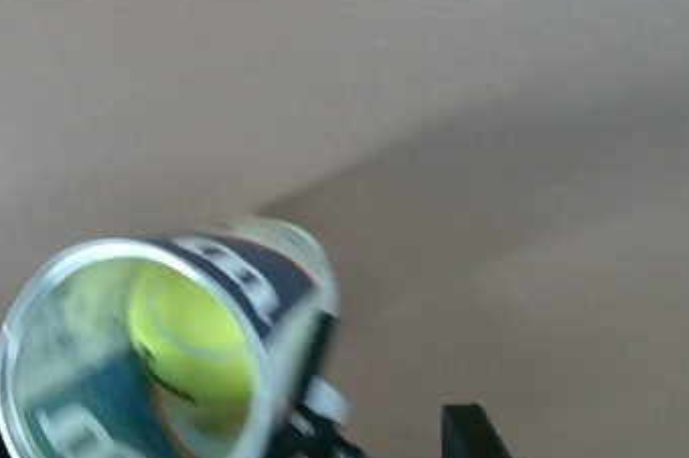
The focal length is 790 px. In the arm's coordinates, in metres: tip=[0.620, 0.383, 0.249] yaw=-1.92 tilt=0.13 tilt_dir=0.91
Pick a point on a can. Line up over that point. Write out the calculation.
Can: pixel (254, 272)
Spot straight below the gripper: (238, 357)
Error right in the image ≈ 0.000 m
Error up in the image ≈ 0.013 m
Image right, in the arm's axes = (cos(yaw), sin(yaw)) = (cos(-1.92), sin(-1.92)) = (-0.342, -0.940)
Image up, in the arm's axes = (-sin(yaw), cos(yaw)) = (0.940, -0.342)
Move = error right × image right + error up × image up = 0.000 × (-0.342, -0.940) + 0.013 × (0.940, -0.342) = (0.012, -0.004) m
Goal = tip + move = (0.620, 0.383) + (0.012, -0.004) = (0.632, 0.379) m
Distance to move = √(0.012² + (-0.004)²) = 0.013 m
Lined up to begin with (within 0.02 m)? 0.013 < 0.02, so yes
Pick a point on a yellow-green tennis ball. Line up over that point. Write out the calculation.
Yellow-green tennis ball: pixel (189, 345)
Spot straight below the gripper: (238, 357)
Error right in the image ≈ -0.023 m
Error up in the image ≈ -0.015 m
Image right, in the arm's axes = (cos(yaw), sin(yaw)) = (cos(-1.92), sin(-1.92)) = (-0.342, -0.940)
Image up, in the arm's axes = (-sin(yaw), cos(yaw)) = (0.940, -0.342)
Move = error right × image right + error up × image up = -0.023 × (-0.342, -0.940) + (-0.015) × (0.940, -0.342) = (-0.006, 0.027) m
Goal = tip + move = (0.620, 0.383) + (-0.006, 0.027) = (0.614, 0.410) m
Distance to move = √((-0.006)² + 0.027²) = 0.028 m
Lined up to begin with (within 0.02 m)? 0.028 ≥ 0.02, so no
